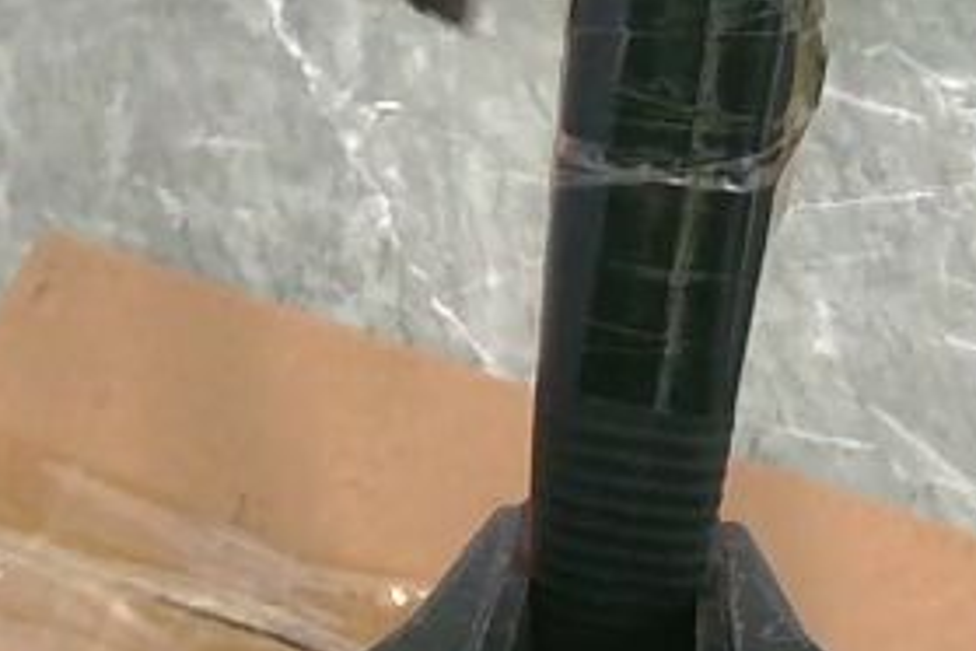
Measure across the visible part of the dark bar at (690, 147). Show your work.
Physical span ≈ 1.7 cm
Edges: (561, 135), (787, 156)
Apparent span = sqrt((787 - 561)^2 + (156 - 135)^2) = 227 px
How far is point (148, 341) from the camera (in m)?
0.345
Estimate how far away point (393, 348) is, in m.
0.352
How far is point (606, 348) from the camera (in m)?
0.109
